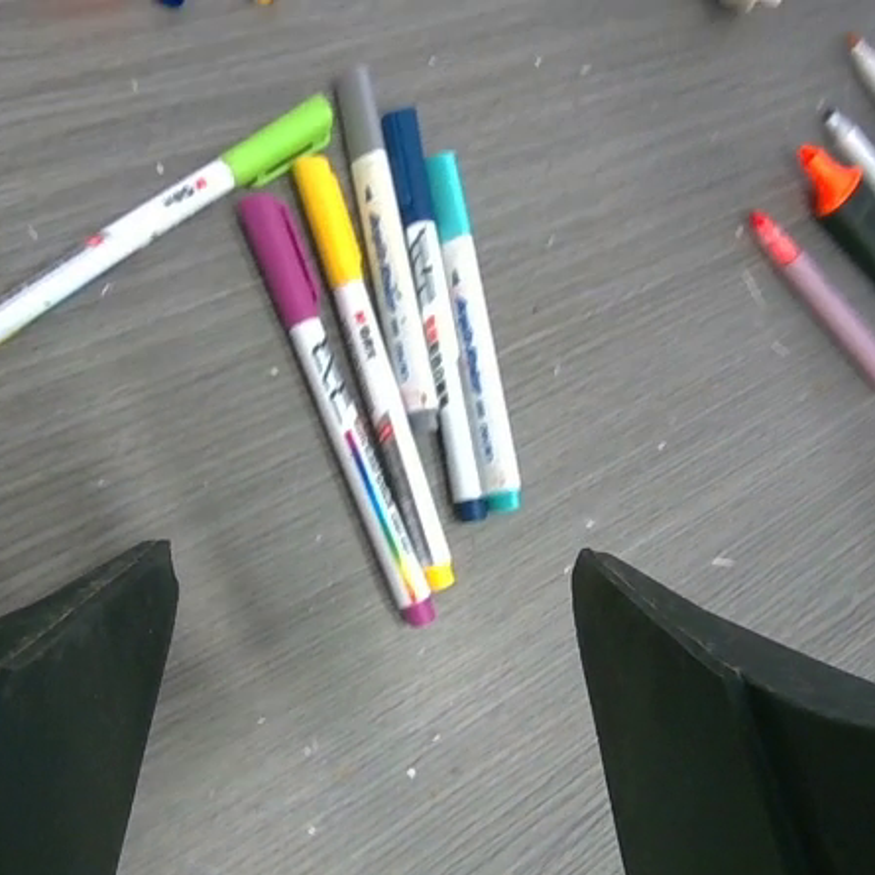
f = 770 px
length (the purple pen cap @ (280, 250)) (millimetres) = 41
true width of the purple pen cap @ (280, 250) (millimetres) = 16
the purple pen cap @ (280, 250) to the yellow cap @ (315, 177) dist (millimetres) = 27
